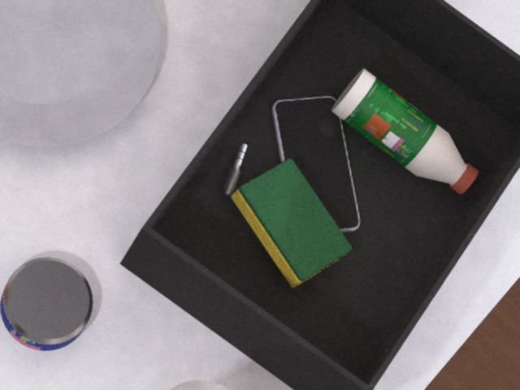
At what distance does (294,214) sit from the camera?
2029 millimetres

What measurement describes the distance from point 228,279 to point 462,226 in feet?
0.793

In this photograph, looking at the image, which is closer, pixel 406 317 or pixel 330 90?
pixel 406 317

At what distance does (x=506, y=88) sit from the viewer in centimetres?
210.1

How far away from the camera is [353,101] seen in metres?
2.059

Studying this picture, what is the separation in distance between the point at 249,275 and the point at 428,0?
0.325m

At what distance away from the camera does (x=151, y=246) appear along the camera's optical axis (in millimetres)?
1925

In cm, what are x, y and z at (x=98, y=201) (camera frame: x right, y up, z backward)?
(-15.8, -0.6, -202.8)

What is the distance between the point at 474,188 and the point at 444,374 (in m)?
0.751

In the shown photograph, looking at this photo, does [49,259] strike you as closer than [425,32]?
Yes

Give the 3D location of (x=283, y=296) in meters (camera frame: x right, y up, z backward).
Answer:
(0.024, -0.100, -2.039)

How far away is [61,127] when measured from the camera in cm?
202.6

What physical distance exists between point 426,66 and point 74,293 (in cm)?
45.9

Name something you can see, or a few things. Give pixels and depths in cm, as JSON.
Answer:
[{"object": "phone", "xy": [318, 153], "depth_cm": 208.5}, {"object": "sponge", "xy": [291, 223], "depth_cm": 202.4}]

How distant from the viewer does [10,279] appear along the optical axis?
6.396ft

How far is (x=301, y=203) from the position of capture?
203.8cm

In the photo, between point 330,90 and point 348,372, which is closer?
point 348,372

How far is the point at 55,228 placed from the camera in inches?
79.12
